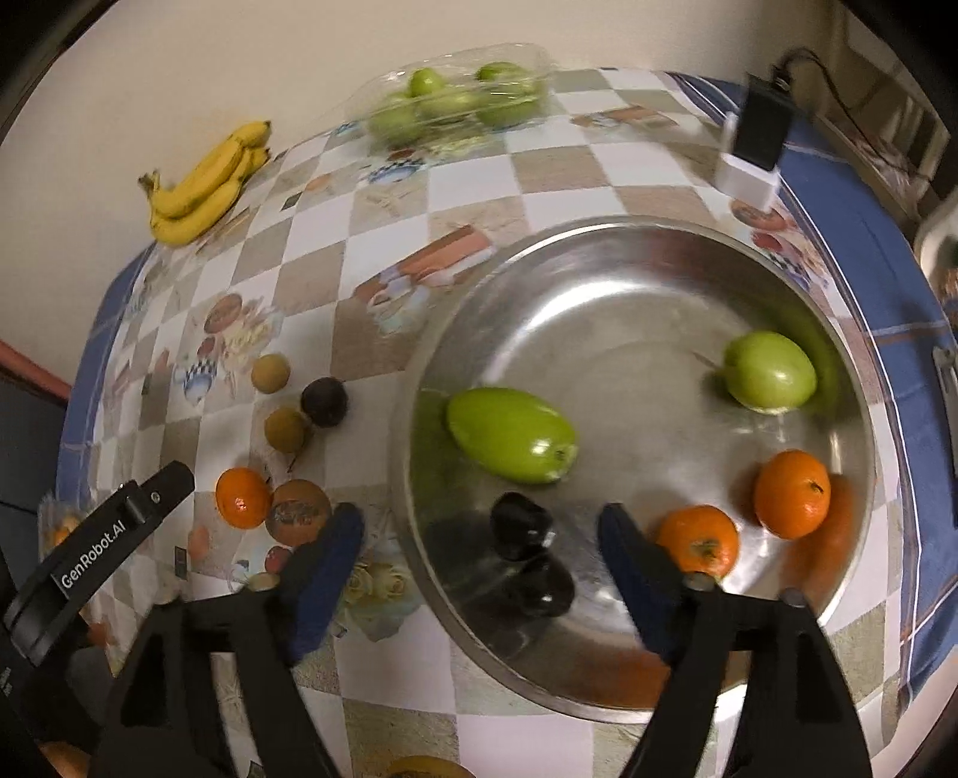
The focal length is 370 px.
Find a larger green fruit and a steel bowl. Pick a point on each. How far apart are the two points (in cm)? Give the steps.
Larger green fruit: pixel (517, 435), depth ≈ 14.4 cm
Steel bowl: pixel (614, 319), depth ≈ 18.0 cm
Gap across the image ≈ 8.1 cm
Depth gap = 18.0 - 14.4 = 3.6 cm
Straight-line distance = √(gap across the image² + depth gap²) = √(8.1² + 3.6²) = 8.9 cm
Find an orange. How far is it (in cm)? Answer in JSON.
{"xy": [696, 536], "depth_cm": 11.6}
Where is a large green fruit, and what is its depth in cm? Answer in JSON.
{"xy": [770, 374], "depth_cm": 12.5}
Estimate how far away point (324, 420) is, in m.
0.19
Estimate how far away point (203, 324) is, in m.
0.27
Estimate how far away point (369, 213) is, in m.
0.25
